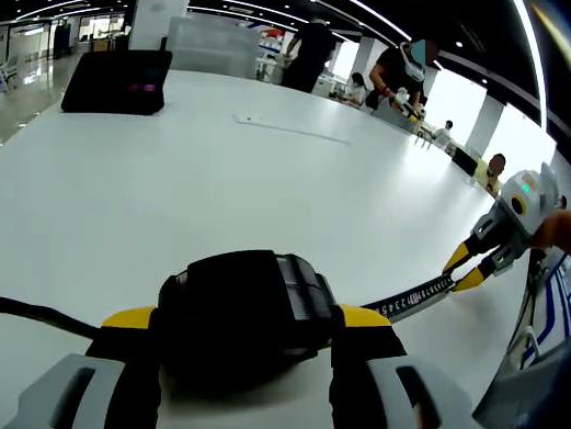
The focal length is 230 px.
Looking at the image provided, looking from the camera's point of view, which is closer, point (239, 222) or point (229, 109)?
point (239, 222)

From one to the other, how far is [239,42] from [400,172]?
0.94m

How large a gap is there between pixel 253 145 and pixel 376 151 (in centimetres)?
40.4

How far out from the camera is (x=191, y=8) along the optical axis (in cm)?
415.6

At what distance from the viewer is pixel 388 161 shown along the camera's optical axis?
59.2 cm

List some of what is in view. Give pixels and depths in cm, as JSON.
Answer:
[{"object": "case", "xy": [244, 292], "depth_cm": 7.9}]

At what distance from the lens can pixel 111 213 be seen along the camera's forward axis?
0.585ft

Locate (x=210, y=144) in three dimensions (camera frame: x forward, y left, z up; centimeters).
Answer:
(33.6, 11.4, 10.9)

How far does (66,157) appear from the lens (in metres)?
0.20

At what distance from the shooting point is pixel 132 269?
0.492 feet

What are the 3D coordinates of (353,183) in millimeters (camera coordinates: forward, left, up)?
(391, -119, 52)

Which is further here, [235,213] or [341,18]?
[341,18]

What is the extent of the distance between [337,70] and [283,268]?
721.0cm

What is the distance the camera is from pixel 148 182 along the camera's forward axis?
0.23m

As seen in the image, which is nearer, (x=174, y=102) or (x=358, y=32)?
(x=174, y=102)

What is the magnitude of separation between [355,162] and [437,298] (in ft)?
1.08

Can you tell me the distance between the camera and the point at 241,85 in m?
0.79

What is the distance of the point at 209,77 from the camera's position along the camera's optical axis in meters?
0.77
